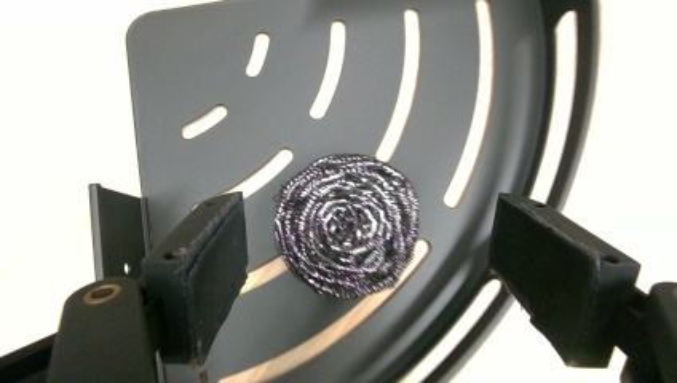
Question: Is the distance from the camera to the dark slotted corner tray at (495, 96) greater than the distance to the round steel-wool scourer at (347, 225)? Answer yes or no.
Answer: yes

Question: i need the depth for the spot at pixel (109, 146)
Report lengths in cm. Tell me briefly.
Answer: The z-distance from the camera to the spot at pixel (109, 146) is 17.4 centimetres.

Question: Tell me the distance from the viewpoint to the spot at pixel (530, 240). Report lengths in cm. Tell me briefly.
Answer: The spot at pixel (530, 240) sits 8.3 centimetres from the camera.

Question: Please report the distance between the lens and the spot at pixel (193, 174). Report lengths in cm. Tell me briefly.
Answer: From the lens, the spot at pixel (193, 174) is about 17.3 centimetres away.

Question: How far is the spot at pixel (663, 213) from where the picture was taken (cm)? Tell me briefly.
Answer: The distance between the lens and the spot at pixel (663, 213) is 17.7 centimetres.

